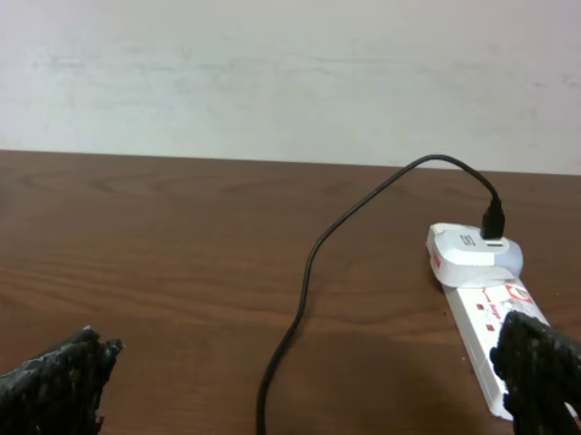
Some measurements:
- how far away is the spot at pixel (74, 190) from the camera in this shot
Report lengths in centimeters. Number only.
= 54.3
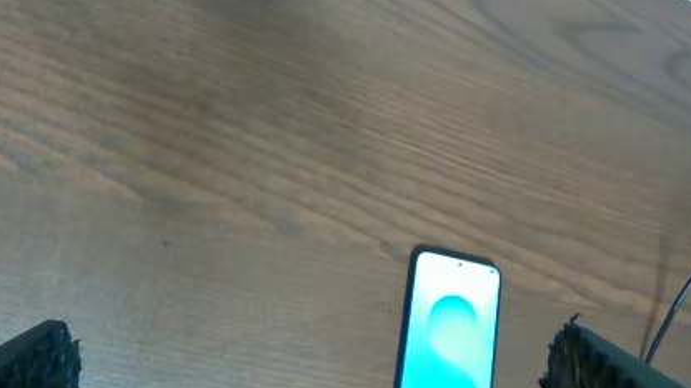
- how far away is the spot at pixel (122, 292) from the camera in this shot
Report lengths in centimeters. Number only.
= 32.2
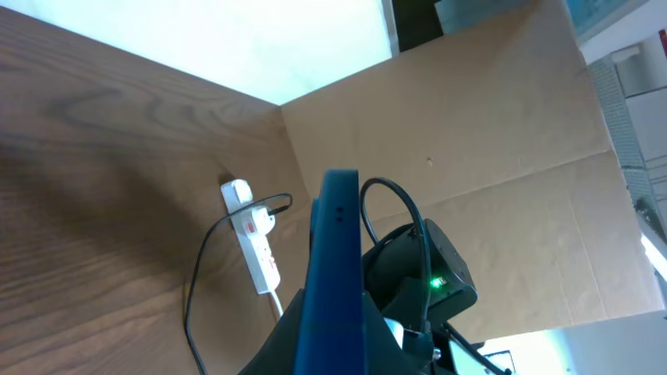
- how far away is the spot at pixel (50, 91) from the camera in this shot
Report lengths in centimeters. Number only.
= 35.2
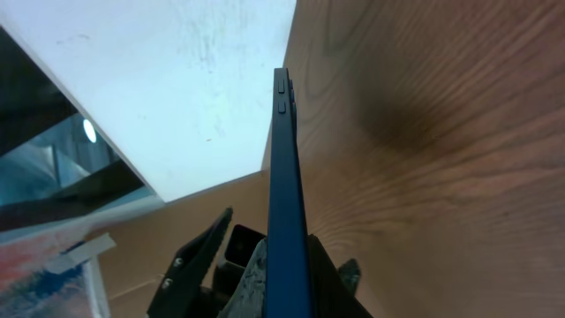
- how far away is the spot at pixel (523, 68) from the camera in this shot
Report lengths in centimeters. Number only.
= 18.3
